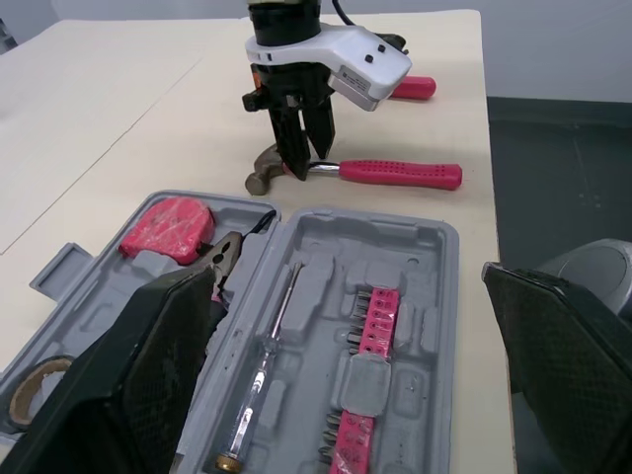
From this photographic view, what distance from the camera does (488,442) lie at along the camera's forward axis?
189mm

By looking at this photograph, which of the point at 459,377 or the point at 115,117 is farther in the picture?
the point at 115,117

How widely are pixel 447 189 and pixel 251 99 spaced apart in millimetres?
169

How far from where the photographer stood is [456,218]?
293 millimetres

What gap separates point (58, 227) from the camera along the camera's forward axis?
1.071 ft

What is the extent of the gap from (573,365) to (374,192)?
0.861ft

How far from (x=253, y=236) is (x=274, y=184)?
0.076 meters

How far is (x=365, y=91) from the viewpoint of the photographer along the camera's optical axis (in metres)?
0.248

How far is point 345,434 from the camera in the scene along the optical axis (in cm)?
18.3

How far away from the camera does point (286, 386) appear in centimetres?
21.0

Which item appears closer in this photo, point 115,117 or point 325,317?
point 325,317

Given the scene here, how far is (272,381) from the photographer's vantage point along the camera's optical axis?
21.2 centimetres

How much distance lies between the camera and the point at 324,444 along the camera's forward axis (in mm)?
188

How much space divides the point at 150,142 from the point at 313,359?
1.018ft

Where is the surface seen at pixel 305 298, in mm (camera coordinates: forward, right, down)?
(240, -10, 36)

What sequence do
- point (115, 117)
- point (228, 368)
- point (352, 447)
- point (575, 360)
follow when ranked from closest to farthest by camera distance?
1. point (575, 360)
2. point (352, 447)
3. point (228, 368)
4. point (115, 117)

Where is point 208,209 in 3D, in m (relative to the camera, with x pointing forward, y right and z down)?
(0.305, -0.089, -0.024)

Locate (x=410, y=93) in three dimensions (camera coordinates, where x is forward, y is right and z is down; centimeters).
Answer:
(41.1, 9.4, -15.6)

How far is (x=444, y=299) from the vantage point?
0.227 meters

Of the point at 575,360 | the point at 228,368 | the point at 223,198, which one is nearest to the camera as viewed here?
the point at 575,360

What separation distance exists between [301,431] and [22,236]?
0.964 feet

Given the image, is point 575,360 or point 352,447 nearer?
point 575,360

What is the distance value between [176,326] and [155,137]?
15.56 inches
